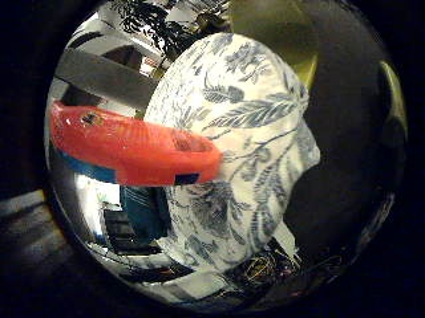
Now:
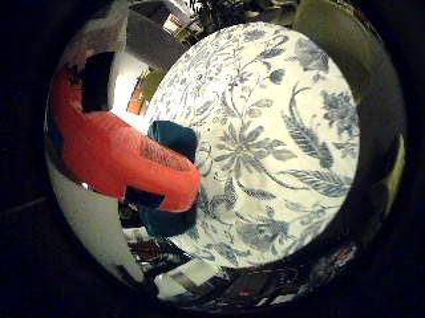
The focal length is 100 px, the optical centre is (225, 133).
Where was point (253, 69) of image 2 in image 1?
[187, 75]
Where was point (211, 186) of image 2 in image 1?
hidden
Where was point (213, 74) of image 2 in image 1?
[169, 93]
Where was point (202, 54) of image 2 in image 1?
[164, 83]
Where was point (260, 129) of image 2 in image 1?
[189, 108]
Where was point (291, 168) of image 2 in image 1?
[209, 121]
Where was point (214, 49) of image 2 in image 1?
[170, 76]
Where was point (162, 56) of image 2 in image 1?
[143, 97]
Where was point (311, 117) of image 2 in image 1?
[217, 78]
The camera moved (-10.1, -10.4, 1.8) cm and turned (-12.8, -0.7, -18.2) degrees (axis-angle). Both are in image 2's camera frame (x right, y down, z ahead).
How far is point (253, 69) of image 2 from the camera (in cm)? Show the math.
Match in image 1: (187, 75)
Lens distortion: too large to triangulate
Estimated depth ≈ 18.9 cm
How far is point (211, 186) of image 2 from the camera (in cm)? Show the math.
Match in image 1: hidden, so can't triangulate
Estimated depth ≈ 18.0 cm
